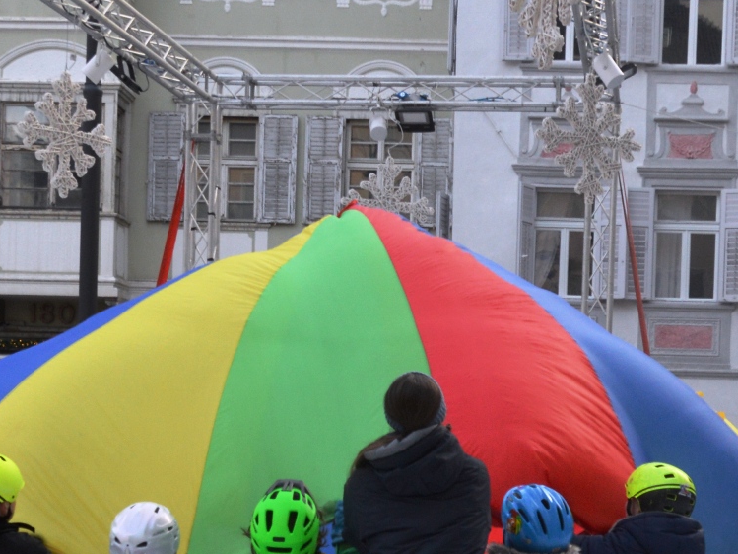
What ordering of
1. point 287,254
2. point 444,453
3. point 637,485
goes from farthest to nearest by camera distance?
1. point 287,254
2. point 637,485
3. point 444,453

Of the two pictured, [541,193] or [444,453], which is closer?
[444,453]

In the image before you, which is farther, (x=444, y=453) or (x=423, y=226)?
(x=423, y=226)

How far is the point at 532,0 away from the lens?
391 inches

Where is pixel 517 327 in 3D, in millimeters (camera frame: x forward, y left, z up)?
(6353, -618, -214)

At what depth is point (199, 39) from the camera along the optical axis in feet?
65.0

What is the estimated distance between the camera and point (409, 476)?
15.4ft

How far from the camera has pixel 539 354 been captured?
6.19m

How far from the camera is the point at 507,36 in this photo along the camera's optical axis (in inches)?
749

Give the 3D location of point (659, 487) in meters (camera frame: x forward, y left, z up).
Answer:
(5.54, -1.06, -0.77)

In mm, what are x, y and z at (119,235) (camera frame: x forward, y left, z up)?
(19243, 3168, 528)

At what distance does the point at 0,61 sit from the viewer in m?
19.2

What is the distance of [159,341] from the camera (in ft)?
20.5

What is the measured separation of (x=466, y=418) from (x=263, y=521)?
3.89 ft

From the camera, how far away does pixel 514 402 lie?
5892 mm

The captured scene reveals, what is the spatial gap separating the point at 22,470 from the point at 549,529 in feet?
6.68

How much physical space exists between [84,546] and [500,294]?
7.00 ft

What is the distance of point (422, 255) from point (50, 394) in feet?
5.74

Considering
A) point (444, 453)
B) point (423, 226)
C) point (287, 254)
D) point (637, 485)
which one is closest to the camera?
point (444, 453)

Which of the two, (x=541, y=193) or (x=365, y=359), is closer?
(x=365, y=359)

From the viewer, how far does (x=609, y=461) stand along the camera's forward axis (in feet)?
19.2

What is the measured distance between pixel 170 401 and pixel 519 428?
140cm

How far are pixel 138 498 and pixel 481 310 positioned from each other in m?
1.68
